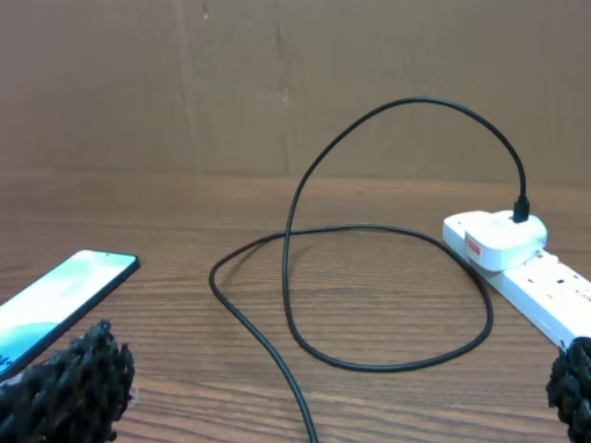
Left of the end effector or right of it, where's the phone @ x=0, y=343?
Should be left.
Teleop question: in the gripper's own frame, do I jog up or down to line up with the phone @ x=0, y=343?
Move the gripper down.
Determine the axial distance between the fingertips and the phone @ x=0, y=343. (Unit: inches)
Close to 7.5 in.
